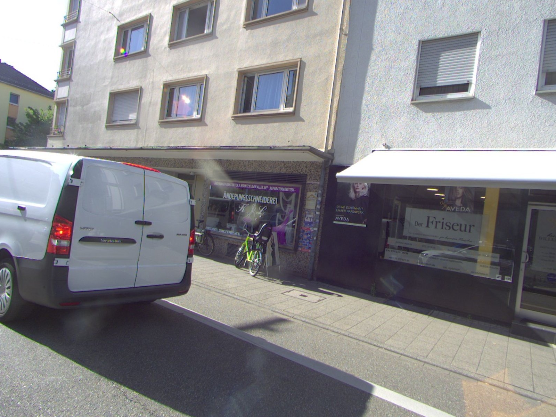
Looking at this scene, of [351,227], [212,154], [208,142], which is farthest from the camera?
[208,142]

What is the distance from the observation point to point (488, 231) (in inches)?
253

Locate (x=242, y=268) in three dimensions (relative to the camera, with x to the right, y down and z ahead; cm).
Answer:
(-89, 148, 879)

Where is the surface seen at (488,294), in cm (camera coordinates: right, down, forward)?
(398, 156, 628)

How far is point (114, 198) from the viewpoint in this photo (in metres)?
3.86

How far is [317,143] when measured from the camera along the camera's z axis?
878 cm

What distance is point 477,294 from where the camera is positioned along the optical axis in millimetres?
6374

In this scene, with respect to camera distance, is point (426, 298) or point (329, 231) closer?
point (426, 298)

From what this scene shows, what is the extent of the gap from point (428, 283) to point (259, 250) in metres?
3.82

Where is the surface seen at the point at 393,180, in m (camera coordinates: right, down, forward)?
(1.93, -0.44, 5.67)

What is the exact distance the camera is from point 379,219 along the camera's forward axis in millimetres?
7610

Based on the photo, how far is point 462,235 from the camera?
21.9 ft

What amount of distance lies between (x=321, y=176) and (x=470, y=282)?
13.0 ft

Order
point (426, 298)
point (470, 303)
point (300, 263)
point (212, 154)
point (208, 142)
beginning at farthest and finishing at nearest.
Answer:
point (208, 142), point (212, 154), point (300, 263), point (426, 298), point (470, 303)

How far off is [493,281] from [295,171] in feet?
16.8

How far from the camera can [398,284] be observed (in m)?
7.25

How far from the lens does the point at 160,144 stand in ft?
41.5

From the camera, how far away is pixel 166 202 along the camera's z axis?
14.5 feet

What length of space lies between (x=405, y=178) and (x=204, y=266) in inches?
218

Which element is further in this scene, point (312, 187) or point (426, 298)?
point (312, 187)

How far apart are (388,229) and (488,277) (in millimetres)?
4094

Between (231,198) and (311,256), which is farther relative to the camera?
(231,198)

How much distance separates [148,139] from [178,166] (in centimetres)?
213
